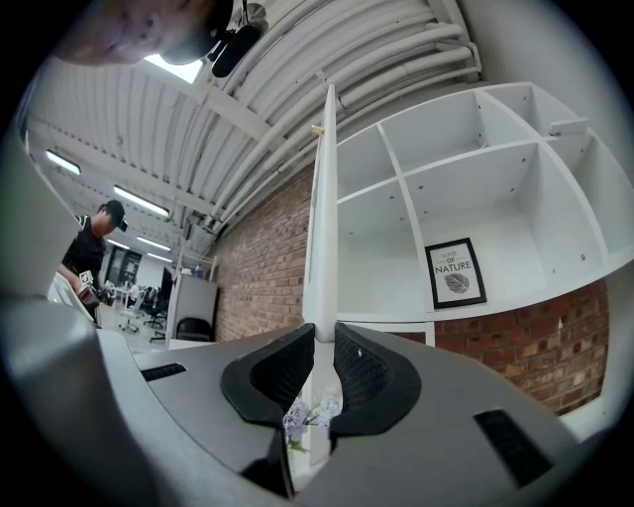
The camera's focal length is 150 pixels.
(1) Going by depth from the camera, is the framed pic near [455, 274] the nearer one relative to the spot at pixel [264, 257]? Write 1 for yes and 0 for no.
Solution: 1
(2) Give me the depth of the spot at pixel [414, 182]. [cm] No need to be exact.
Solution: 32cm
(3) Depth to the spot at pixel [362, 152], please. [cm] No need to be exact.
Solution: 54cm
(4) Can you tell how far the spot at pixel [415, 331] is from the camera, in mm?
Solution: 215mm
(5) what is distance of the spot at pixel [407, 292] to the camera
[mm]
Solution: 425mm
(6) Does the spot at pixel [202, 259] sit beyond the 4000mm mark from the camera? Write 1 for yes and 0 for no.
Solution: 0
